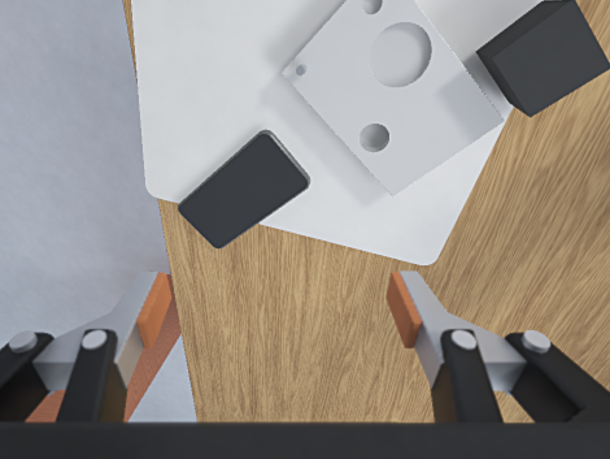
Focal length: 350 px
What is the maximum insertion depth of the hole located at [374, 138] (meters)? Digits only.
0.013
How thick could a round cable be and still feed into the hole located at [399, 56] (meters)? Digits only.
0.043
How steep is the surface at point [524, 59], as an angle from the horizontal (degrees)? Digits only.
0
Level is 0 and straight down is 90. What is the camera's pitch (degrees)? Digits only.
57
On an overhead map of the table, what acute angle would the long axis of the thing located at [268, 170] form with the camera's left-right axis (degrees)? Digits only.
40
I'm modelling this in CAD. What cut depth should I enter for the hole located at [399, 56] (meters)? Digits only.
0.005
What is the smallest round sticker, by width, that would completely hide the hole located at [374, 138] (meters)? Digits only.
0.024
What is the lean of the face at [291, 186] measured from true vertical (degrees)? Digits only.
90
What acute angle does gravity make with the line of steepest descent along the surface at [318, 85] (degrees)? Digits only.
90
